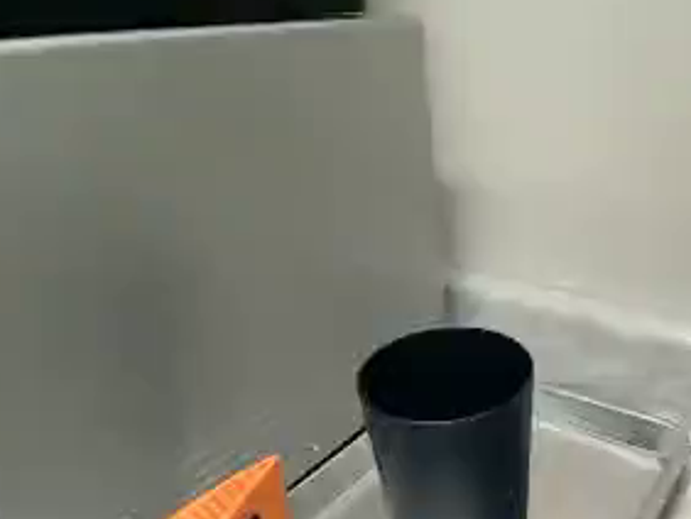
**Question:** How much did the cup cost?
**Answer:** I can't tell the cup's price from a photo.

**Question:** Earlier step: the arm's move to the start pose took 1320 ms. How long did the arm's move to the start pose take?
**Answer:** 1320 ms

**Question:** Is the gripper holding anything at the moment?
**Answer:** No, I can't see the gripper holding anything; only an orange part shows at the bottom edge.

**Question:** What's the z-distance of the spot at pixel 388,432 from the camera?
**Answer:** 26.1 centimetres

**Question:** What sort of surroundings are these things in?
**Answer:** Beside a plain grey panel and a pale wall

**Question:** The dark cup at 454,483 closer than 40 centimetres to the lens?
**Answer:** yes

